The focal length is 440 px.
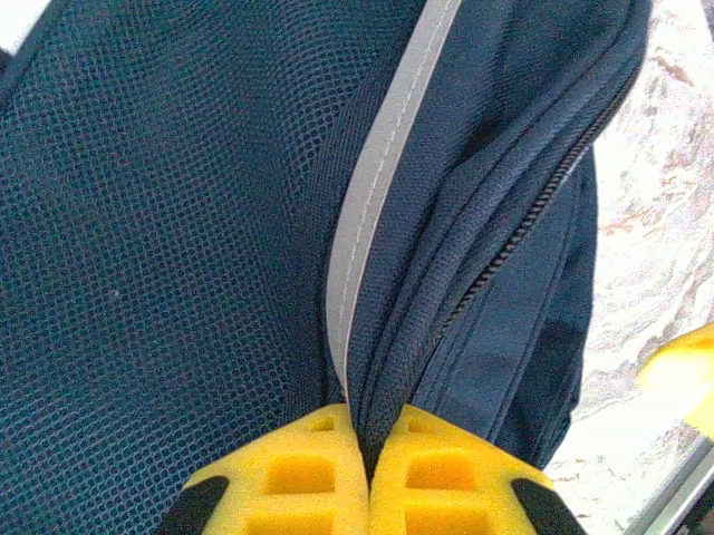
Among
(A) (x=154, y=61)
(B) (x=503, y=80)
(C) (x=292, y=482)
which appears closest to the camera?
(C) (x=292, y=482)

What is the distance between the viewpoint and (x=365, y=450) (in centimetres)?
7.5

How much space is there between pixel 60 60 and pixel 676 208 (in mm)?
394

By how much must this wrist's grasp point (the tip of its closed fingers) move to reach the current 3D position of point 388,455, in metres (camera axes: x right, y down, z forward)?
(0.003, -0.005, -0.024)

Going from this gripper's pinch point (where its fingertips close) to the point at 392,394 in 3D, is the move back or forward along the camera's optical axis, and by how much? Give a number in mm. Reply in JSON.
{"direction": "back", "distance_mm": 19}

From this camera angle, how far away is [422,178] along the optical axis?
86 mm

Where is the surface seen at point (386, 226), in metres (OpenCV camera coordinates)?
(0.005, -0.008, 0.084)

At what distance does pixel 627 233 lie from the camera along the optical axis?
314 millimetres

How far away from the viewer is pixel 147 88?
145 millimetres

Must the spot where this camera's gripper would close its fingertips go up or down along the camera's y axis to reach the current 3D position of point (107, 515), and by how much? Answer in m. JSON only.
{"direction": "down", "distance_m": 0.036}

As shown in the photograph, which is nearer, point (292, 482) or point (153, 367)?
point (292, 482)

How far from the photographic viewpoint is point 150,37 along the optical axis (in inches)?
5.72

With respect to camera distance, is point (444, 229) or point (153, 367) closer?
point (444, 229)

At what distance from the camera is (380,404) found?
0.075 meters

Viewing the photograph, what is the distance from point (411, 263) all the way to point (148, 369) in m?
0.096

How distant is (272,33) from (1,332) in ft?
0.405

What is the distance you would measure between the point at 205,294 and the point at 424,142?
86 mm

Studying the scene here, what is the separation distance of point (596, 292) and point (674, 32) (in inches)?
8.17

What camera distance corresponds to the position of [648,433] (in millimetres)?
334

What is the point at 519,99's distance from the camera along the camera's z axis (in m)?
0.089

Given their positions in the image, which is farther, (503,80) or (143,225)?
(143,225)

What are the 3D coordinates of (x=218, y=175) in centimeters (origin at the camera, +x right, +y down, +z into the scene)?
(-4.8, -3.1, 14.4)

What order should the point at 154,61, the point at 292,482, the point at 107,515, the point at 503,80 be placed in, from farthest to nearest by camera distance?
1. the point at 154,61
2. the point at 107,515
3. the point at 503,80
4. the point at 292,482

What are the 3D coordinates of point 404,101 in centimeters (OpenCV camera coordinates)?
(0.9, -3.4, 8.9)

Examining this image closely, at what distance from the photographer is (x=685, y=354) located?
0.135m

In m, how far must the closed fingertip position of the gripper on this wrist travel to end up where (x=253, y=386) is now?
0.049
